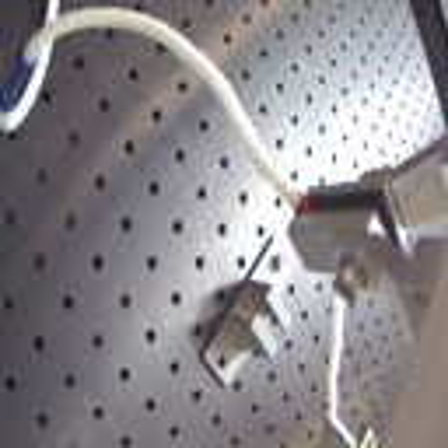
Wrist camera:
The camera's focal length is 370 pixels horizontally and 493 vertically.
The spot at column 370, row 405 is 0.0 cm above the work surface.
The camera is 21.0 cm above the work surface.
